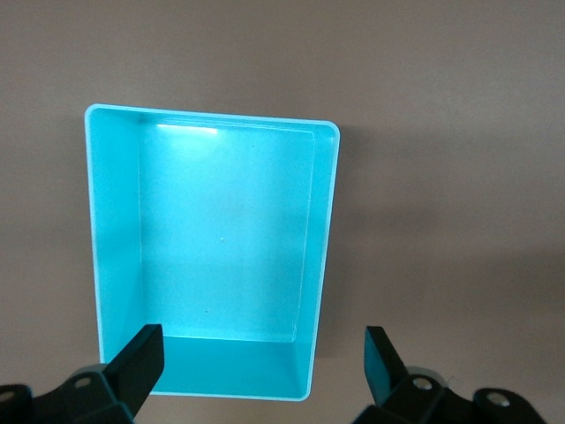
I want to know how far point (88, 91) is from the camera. 40.2 cm
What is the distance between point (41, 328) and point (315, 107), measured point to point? 48.0 cm
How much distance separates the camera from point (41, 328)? 47.4 cm
